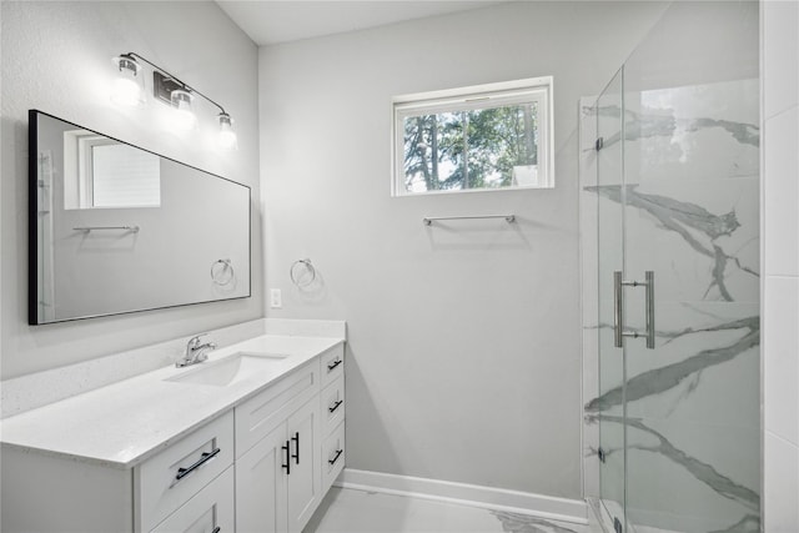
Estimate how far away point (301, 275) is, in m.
2.164
